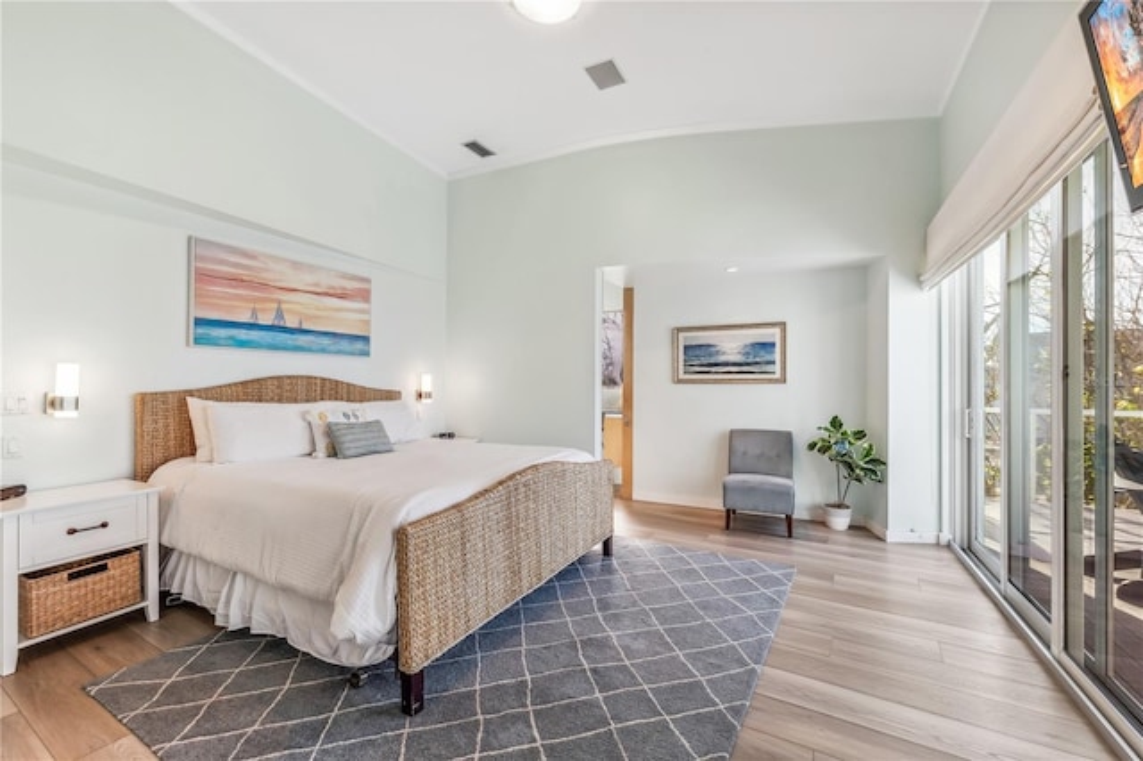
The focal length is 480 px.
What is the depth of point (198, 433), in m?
2.89
